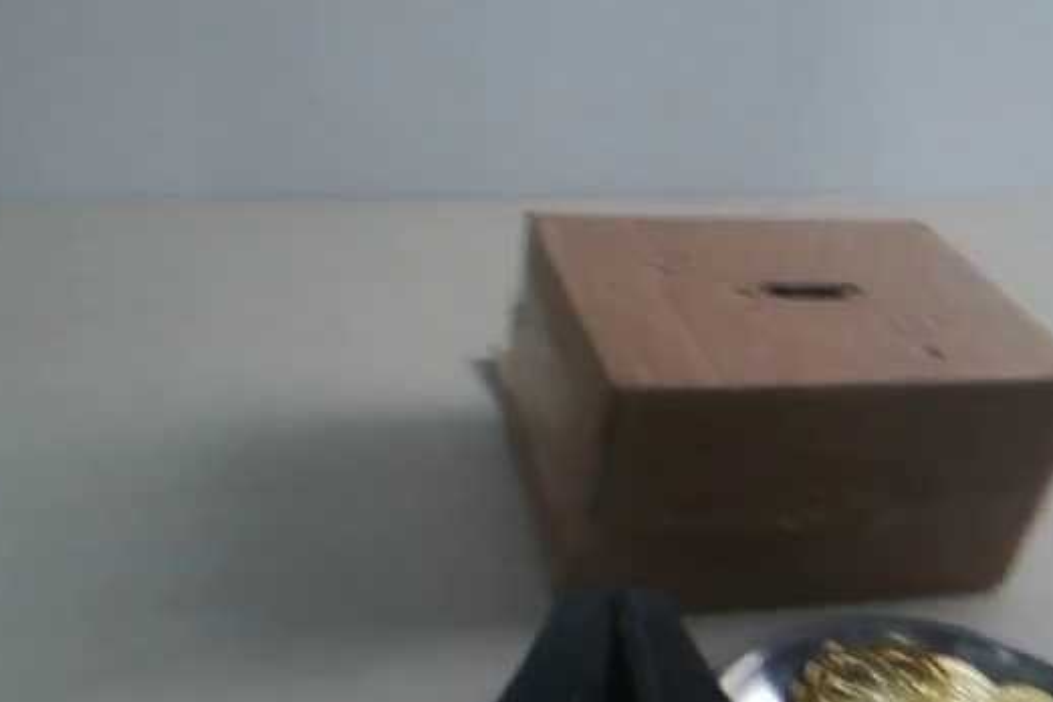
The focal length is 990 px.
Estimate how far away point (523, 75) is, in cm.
63.5
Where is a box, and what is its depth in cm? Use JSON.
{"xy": [765, 412], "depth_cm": 33.5}
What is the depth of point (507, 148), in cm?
66.0
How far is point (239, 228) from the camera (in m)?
0.591
